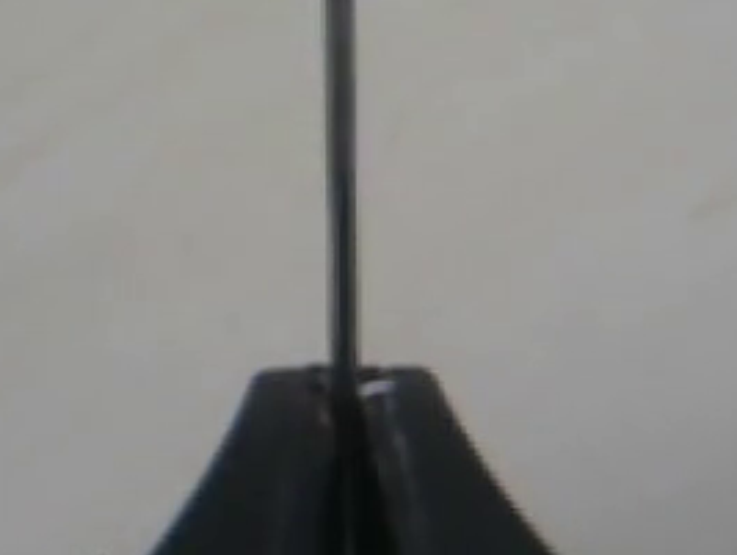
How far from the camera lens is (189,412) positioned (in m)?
0.297

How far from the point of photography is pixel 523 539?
9.0cm

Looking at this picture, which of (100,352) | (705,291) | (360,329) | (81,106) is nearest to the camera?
(705,291)

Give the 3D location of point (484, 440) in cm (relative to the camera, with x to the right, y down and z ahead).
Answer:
(2.3, 3.1, 27.3)

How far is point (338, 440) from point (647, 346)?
0.568 feet

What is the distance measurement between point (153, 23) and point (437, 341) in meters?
0.118

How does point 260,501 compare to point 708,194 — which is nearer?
point 260,501

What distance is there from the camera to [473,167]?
11.56 inches

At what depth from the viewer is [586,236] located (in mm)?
279

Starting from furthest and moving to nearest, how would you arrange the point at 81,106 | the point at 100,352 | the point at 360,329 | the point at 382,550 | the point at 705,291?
the point at 81,106
the point at 100,352
the point at 360,329
the point at 705,291
the point at 382,550

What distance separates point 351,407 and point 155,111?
9.12 inches

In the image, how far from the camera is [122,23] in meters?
0.343

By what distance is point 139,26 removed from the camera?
0.340 meters

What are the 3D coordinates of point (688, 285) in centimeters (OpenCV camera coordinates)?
(6.2, 0.1, 26.9)

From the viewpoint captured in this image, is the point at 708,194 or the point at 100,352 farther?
the point at 100,352

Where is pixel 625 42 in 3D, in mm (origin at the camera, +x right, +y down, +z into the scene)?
(56, -51, 291)

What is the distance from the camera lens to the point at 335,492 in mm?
103

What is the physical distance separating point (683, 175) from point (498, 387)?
5.7cm

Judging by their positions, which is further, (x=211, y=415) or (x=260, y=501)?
(x=211, y=415)

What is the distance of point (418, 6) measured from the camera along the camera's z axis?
0.313m

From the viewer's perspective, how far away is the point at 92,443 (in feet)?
0.994

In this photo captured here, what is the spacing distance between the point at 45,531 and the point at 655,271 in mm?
140
